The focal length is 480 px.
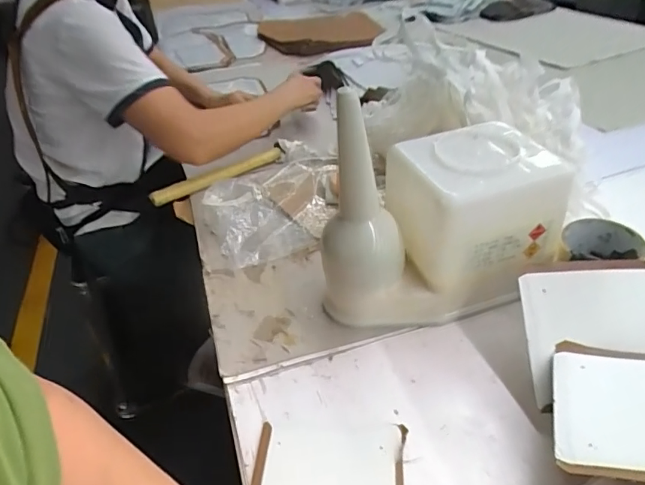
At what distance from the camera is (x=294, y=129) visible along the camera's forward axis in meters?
0.98

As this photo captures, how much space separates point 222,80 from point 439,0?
0.80 metres

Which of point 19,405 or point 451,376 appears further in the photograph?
point 451,376

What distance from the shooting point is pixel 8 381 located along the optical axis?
0.647 ft

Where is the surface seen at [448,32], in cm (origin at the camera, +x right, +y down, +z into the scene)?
(37.4, -62.2, 141.7)

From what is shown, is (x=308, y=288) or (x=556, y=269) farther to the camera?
(x=308, y=288)

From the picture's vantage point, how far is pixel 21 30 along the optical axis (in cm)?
74.9

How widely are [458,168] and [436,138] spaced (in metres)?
0.04

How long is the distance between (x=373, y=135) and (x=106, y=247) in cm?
61.4

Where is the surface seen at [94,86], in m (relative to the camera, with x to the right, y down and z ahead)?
(-0.336, -0.230, 0.705)

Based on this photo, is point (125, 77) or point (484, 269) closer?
point (484, 269)

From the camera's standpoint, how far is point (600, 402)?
0.37 metres

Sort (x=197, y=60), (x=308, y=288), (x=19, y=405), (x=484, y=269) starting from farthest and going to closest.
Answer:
(x=197, y=60), (x=308, y=288), (x=484, y=269), (x=19, y=405)

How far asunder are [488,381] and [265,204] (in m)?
0.38

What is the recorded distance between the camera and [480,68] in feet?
1.98

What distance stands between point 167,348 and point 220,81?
2.225 ft

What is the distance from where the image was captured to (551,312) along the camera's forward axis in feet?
1.43

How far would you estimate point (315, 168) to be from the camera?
0.78m

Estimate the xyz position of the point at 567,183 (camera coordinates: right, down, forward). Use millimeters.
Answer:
(239, -57, 466)

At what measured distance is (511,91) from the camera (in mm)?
604

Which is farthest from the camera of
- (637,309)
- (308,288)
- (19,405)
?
(308,288)

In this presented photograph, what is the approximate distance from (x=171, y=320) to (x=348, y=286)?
713mm

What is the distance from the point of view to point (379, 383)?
18.25 inches
